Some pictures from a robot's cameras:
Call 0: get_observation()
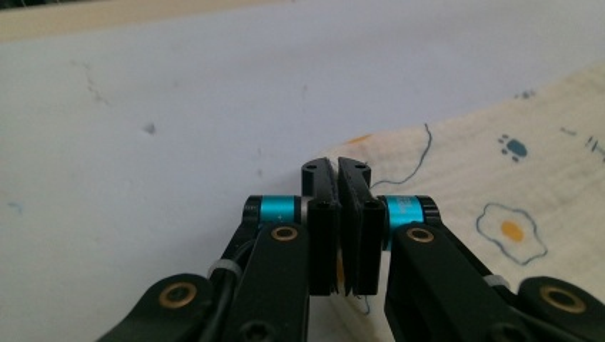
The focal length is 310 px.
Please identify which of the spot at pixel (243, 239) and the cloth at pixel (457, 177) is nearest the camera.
the spot at pixel (243, 239)
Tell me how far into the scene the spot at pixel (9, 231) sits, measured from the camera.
0.118m
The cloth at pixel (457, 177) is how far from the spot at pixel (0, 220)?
0.197m
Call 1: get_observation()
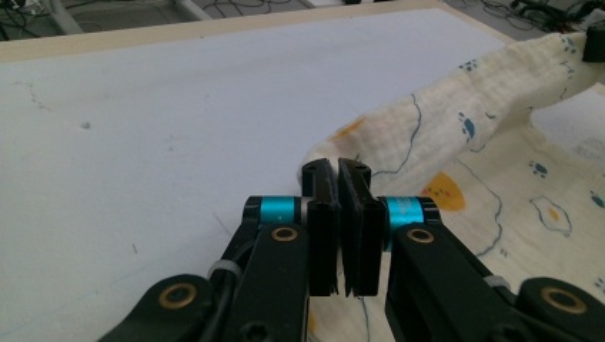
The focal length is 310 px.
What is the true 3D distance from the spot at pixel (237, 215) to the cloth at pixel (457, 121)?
0.138m
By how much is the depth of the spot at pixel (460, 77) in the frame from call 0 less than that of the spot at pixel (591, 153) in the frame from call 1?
0.087m
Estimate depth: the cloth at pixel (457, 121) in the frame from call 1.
0.179m
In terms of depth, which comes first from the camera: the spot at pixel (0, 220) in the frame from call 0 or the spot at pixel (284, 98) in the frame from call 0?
the spot at pixel (0, 220) in the frame from call 0
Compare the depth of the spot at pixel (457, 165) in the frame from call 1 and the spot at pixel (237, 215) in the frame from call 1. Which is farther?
the spot at pixel (457, 165) in the frame from call 1
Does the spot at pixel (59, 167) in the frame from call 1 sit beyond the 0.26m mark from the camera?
no
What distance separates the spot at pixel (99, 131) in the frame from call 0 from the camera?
0.148m
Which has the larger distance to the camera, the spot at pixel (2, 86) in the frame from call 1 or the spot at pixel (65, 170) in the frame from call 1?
the spot at pixel (2, 86) in the frame from call 1
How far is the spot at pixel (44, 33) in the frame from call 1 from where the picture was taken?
1.358m
